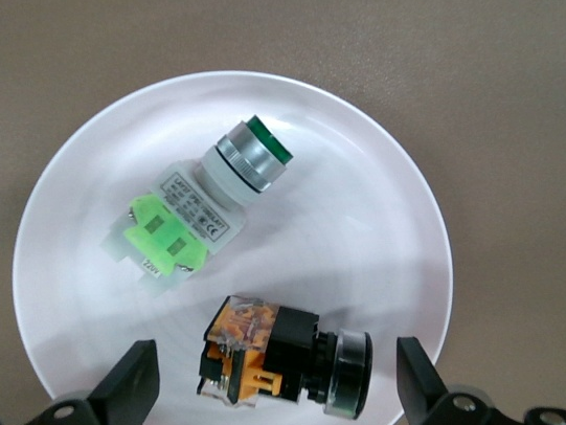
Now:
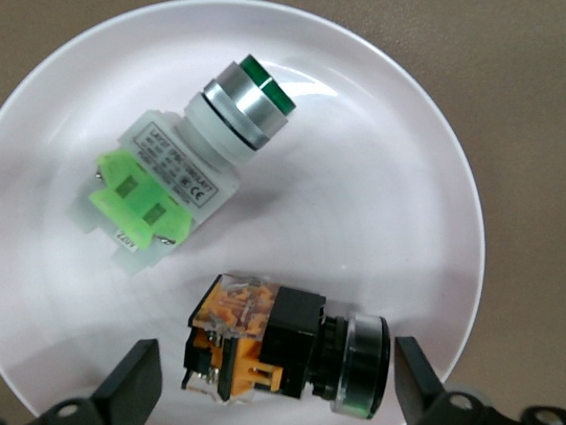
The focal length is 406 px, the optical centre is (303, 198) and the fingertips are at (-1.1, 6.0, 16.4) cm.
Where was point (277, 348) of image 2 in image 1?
[278, 358]
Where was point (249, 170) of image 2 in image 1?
[254, 207]
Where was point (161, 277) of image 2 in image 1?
[179, 298]
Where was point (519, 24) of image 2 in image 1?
[480, 84]
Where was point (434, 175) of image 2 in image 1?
[409, 210]
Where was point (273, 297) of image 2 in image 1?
[274, 316]
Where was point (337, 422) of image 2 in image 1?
[329, 423]
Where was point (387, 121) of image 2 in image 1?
[369, 166]
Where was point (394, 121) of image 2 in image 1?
[375, 166]
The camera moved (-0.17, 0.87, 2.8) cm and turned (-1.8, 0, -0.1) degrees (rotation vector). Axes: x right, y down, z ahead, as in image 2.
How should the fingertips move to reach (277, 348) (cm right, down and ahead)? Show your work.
Same point in image 1: (278, 358)
Lens distortion: small
With the camera's turn undone = (278, 358) rotated by (1.8, 0, 0.1) degrees = (278, 343)
Disparity in y = 343 - 348 = -5 px, too small to triangulate
Depth by eye ≈ 13.3 cm
Right of the camera = (x - centre x) × depth / focal length = (277 - 303) × 13.3 / 406 = -0.9 cm
Down from the camera = (y - centre y) × depth / focal length = (348 - 198) × 13.3 / 406 = 4.9 cm
From the fingertips = (right, down, depth) - fingertips = (-0.9, 4.9, 13.3) - (-1.1, 6.0, 16.4) = (0.2, -1.1, -3.1) cm
Would closing now pinch that exact spot? maybe
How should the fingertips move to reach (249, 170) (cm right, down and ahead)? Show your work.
Same point in image 1: (254, 207)
Lens distortion: small
With the camera's turn undone = (254, 207) rotated by (1.8, 0, 0.1) degrees = (254, 194)
Disparity in y = 194 - 170 = 24 px
Pixels from centre = 194 - 198 = -4 px
Depth = (focal length × move down - pixels from centre × move ahead) / disparity = (406 × 0.87 - (-4) × 2.8) / 24 = (353.22 - (-11.2)) / 24 = 364.42 / 24 = 15.2 cm
Right of the camera = (x - centre x) × depth / focal length = (249 - 303) × 15.2 / 406 = -2.0 cm
Down from the camera = (y - centre y) × depth / focal length = (170 - 198) × 15.2 / 406 = -1.0 cm
From the fingertips = (right, down, depth) - fingertips = (-2.0, -1.0, 15.2) - (-1.1, 6.0, 16.4) = (-0.9, -7.0, -1.2) cm
Would closing now pinch that exact spot? no
